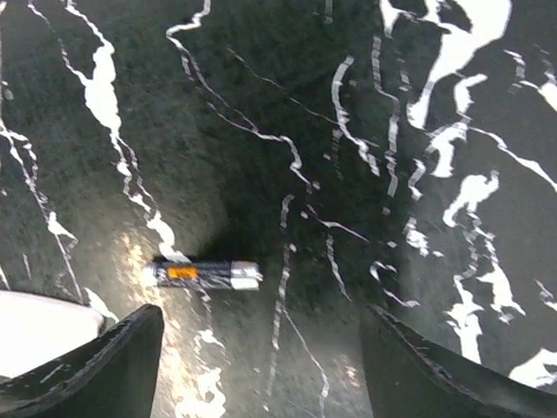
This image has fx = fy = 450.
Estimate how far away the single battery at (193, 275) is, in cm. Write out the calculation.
Actual size ≈ 4.4 cm
Endpoints: (143, 275), (261, 275)
Size in pixels = 261 - 143 = 118 px
Depth = focal length × actual size / size in pixels = 450 × 4.4 / 118 = 16.8 cm
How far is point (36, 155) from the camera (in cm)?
16.5
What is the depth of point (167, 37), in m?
0.154
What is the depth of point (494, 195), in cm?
16.2
